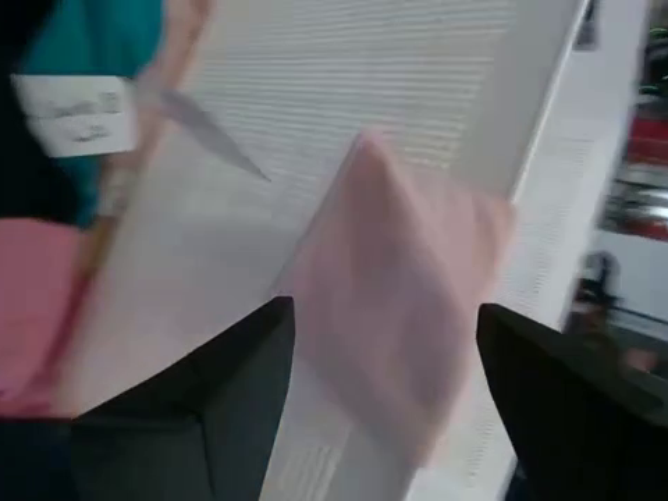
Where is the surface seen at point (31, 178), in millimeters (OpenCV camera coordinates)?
(-124, -29, 184)

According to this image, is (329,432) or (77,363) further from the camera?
(77,363)

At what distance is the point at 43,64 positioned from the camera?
18.9 cm

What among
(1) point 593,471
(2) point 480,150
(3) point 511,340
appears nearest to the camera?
(1) point 593,471

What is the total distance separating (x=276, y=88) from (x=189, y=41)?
3.60 inches

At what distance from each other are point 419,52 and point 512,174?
6.7 cm

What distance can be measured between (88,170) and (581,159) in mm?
395

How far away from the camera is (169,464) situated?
0.159ft

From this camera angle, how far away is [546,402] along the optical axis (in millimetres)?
75

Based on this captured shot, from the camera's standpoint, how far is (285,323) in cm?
9.5

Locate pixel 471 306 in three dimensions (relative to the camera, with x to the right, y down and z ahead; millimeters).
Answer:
(41, 17, 135)

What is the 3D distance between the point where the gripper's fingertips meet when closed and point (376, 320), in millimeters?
39

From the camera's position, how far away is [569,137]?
414 mm

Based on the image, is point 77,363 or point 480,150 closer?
point 480,150

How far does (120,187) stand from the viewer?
0.259 meters

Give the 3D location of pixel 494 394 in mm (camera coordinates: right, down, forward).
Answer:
(34, 30, 94)

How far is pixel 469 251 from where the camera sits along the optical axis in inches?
5.48

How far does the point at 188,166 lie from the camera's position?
0.241m

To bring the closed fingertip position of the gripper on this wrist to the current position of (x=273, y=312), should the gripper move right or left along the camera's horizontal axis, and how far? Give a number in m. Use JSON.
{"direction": "left", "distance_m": 0.024}

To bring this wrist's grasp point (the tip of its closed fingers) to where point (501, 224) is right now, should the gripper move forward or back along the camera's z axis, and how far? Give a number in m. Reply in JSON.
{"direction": "forward", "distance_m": 0.030}

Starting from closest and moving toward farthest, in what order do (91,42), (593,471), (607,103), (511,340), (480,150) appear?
(593,471) → (511,340) → (480,150) → (91,42) → (607,103)

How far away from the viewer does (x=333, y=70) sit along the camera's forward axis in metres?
0.198

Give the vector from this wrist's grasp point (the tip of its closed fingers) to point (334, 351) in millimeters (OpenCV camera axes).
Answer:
(-11, 15, 45)

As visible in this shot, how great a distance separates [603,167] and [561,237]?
0.237 feet

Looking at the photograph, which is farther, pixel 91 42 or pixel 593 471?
pixel 91 42

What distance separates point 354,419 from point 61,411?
0.183m

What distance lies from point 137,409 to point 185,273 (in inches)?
6.66
